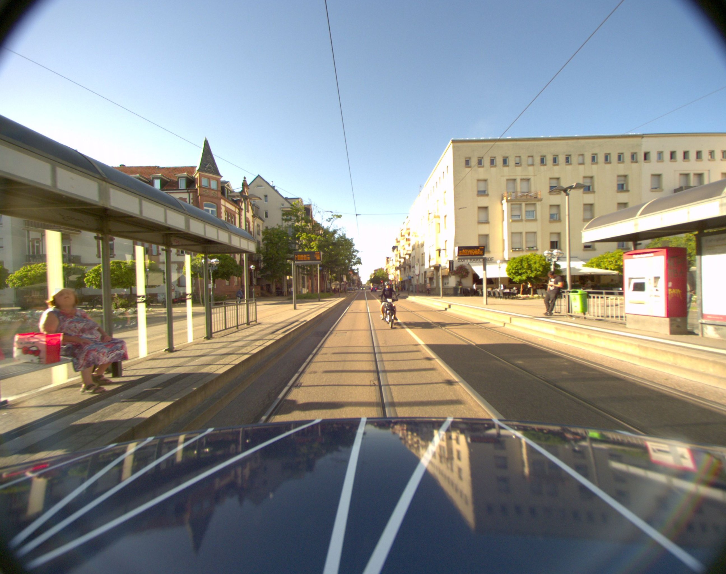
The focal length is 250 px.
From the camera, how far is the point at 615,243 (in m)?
6.62

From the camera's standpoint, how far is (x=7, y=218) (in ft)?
10.0

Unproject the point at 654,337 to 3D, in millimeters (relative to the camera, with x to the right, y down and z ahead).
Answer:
(6614, 1080, 5811)

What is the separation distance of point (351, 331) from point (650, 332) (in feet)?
26.0

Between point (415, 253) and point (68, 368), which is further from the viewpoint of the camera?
point (415, 253)

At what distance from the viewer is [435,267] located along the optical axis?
38.8 metres

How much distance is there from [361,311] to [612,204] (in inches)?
1348

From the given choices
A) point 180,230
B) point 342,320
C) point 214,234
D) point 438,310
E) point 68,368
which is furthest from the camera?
point 438,310

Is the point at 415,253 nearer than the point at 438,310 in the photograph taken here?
No

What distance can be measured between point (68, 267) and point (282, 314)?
1104 inches

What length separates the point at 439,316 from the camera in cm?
1290

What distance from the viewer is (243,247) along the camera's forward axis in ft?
19.9

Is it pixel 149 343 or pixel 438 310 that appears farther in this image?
pixel 438 310

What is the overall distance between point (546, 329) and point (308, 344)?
22.1ft

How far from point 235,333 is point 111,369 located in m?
4.79

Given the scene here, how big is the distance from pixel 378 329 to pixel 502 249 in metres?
26.6

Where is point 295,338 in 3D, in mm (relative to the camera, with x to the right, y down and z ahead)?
(-2022, 1418, 7483)

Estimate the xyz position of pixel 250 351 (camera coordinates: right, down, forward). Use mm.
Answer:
(-2502, 1342, 5605)

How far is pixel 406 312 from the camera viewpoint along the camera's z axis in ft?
50.9

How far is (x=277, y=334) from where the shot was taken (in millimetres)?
7556

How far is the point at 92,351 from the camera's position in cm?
345

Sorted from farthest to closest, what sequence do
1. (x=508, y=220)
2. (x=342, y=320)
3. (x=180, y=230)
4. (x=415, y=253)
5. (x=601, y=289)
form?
(x=415, y=253)
(x=508, y=220)
(x=601, y=289)
(x=342, y=320)
(x=180, y=230)

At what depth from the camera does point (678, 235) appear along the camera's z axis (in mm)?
5322
